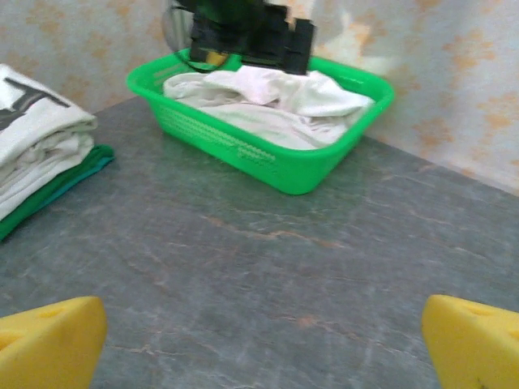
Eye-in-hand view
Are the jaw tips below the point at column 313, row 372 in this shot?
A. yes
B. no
B
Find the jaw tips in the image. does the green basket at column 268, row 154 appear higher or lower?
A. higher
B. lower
A
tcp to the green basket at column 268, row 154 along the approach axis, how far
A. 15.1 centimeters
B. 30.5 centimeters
B
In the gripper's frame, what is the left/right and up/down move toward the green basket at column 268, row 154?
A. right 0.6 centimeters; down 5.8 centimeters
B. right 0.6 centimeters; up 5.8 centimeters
A
